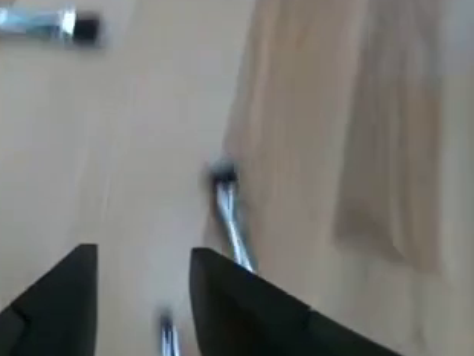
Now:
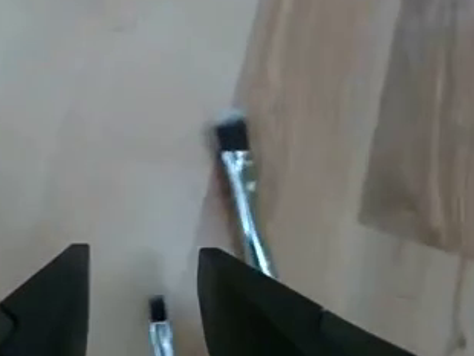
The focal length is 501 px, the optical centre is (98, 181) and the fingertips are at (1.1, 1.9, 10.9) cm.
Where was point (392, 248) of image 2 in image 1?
[360, 265]
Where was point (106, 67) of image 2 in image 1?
[116, 126]
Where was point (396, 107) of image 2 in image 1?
[359, 147]
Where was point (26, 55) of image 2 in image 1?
[51, 119]
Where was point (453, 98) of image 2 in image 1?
[406, 137]
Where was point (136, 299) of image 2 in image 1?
[149, 315]
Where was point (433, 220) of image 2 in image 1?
[394, 241]
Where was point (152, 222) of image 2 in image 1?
[159, 251]
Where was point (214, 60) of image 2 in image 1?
[206, 116]
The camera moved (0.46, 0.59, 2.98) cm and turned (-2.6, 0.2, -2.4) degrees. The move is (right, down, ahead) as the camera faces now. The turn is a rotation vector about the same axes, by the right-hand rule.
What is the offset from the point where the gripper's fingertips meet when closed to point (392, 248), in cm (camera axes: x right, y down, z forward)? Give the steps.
In image 1: (360, 265)
Lens distortion: small
Corrected for the turn = (360, 265) rotated by (2.6, -0.2, 2.4) degrees = (353, 252)
Disparity in x = 353 - 392 = -39 px
Pixels from centre = 353 - 98 = 255 px
Depth = (focal length × move right - pixels from centre × move ahead) / disparity = (501 × 0.46 - 255 × 2.98) / (-39) = (230.46 - 759.9) / (-39) = -529.44 / (-39) = 13.6 cm
Right of the camera = (x - centre x) × depth / focal length = (392 - 98) × 13.6 / 501 = 8.0 cm
Down from the camera = (y - centre y) × depth / focal length = (248 - 181) × 13.6 / 501 = 1.8 cm
Offset = (right, down, depth) - fingertips = (8.0, 1.8, 13.6) - (1.1, 1.9, 10.9) = (6.9, -0.1, 2.7) cm
Between the fingers? no
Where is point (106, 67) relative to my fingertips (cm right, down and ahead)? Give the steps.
In image 1: (116, 126)
Lens distortion: small
Corrected for the turn = (116, 126) rotated by (2.6, -0.2, 2.4) degrees = (117, 104)
Disparity in y = 104 - 67 = 37 px
Pixels from centre = 104 - 181 = -77 px
Depth = (focal length × move down - pixels from centre × move ahead) / disparity = (501 × 0.59 - (-77) × 2.98) / 37 = (295.59 - (-229.46)) / 37 = 525.05 / 37 = 14.2 cm
Right of the camera = (x - centre x) × depth / focal length = (106 - 98) × 14.2 / 501 = 0.2 cm
Down from the camera = (y - centre y) × depth / focal length = (67 - 181) × 14.2 / 501 = -3.2 cm
Offset = (right, down, depth) - fingertips = (0.2, -3.2, 14.2) - (1.1, 1.9, 10.9) = (-0.9, -5.1, 3.3) cm
Between the fingers? no
